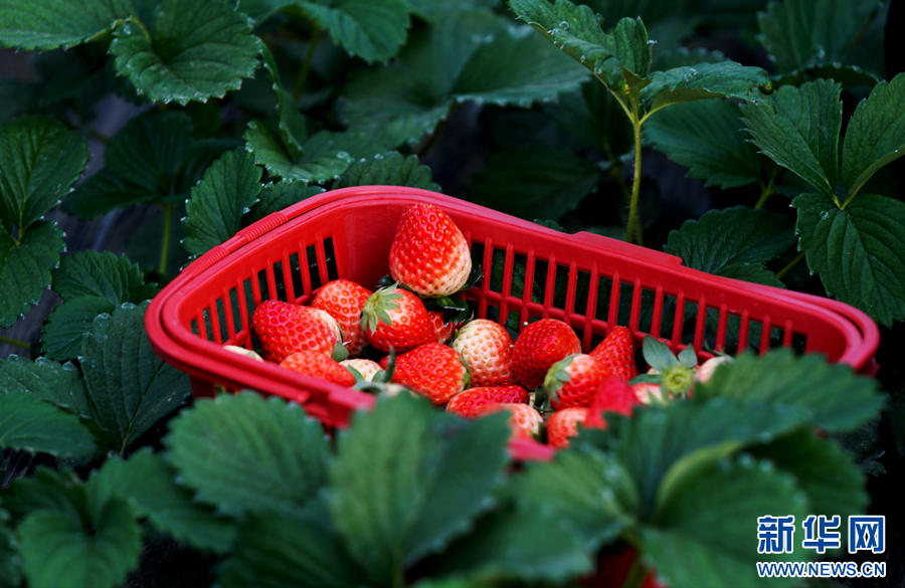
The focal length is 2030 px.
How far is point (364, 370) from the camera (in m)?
0.977
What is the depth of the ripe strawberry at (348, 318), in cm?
100.8
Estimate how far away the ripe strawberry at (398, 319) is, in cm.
99.3
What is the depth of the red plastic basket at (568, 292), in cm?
98.6
